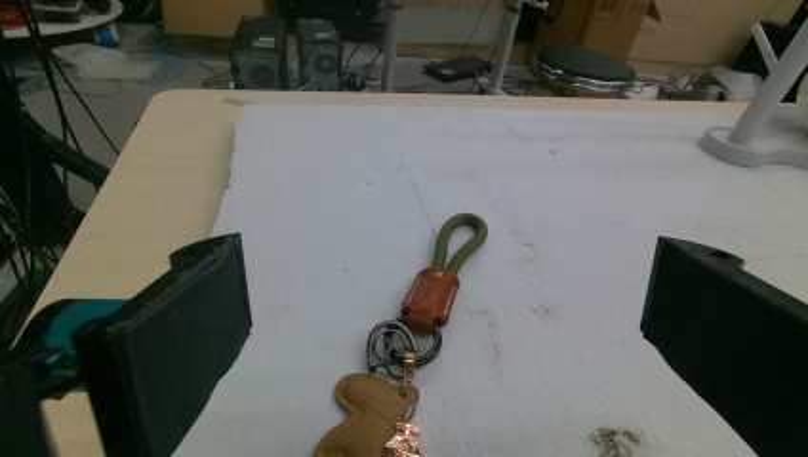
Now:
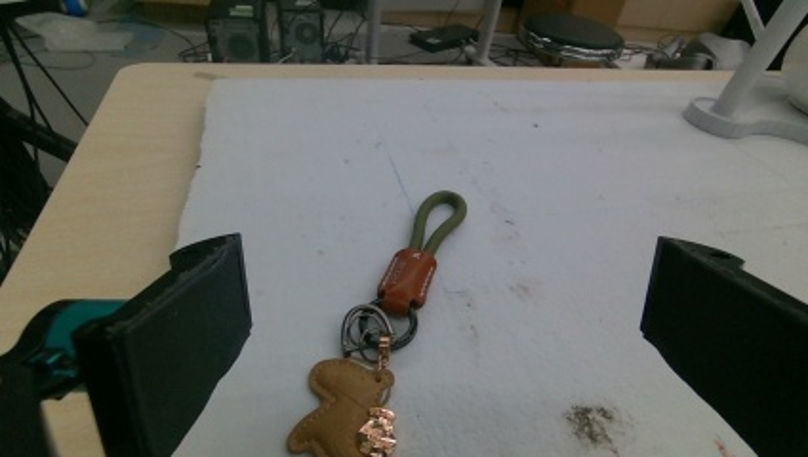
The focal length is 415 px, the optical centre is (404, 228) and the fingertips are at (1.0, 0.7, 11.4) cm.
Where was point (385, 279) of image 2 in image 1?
[409, 297]
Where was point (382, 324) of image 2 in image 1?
[406, 341]
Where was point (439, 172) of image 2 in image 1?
[459, 195]
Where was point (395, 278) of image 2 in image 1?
[419, 296]
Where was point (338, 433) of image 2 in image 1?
[364, 446]
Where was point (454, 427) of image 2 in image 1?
[479, 445]
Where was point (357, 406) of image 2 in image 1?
[383, 420]
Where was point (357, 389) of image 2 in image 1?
[383, 403]
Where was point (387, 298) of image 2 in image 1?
[411, 315]
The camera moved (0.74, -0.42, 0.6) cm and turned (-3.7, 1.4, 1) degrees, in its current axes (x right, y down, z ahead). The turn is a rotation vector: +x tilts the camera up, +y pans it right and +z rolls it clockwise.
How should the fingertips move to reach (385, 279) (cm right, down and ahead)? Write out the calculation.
Same point in image 1: (409, 297)
Lens distortion: small
With the camera's turn undone = (409, 297) rotated by (3.7, -1.4, -1) degrees = (400, 270)
Parallax in x = 400 − 385 = 15 px
Pixels from centre = 400 − 404 = -4 px
Depth = (focal length × move right − pixels from centre × move ahead) / parallax = (415 × 0.74 − (-4) × 0.6) / 15 = (307.1 − (-2.4)) / 15 = 309.5 / 15 = 20.6 cm
Right of the camera = (x − centre x) × depth / focal length = (385 − 404) × 20.6 / 415 = -0.9 cm
Down from the camera = (y − centre y) × depth / focal length = (279 − 228) × 20.6 / 415 = 2.5 cm
Offset = (right, down, depth) − fingertips = (-0.9, 2.5, 20.6) − (1.0, 0.7, 11.4) = (-1.9, 1.8, 9.2) cm
Between the fingers? no
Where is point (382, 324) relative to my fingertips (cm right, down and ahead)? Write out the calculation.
Same point in image 1: (406, 341)
Lens distortion: small
With the camera's turn undone = (406, 341) rotated by (3.7, -1.4, -1) degrees = (398, 313)
Parallax in x = 398 − 382 = 16 px
Pixels from centre = 398 − 404 = -6 px
Depth = (focal length × move right − pixels from centre × move ahead) / parallax = (415 × 0.74 − (-6) × 0.6) / 16 = (307.1 − (-3.6)) / 16 = 310.7 / 16 = 19.4 cm
Right of the camera = (x − centre x) × depth / focal length = (382 − 404) × 19.4 / 415 = -1.0 cm
Down from the camera = (y − centre y) × depth / focal length = (324 − 228) × 19.4 / 415 = 4.5 cm
Offset = (right, down, depth) − fingertips = (-1.0, 4.5, 19.4) − (1.0, 0.7, 11.4) = (-2.0, 3.8, 8.0) cm
Between the fingers? no
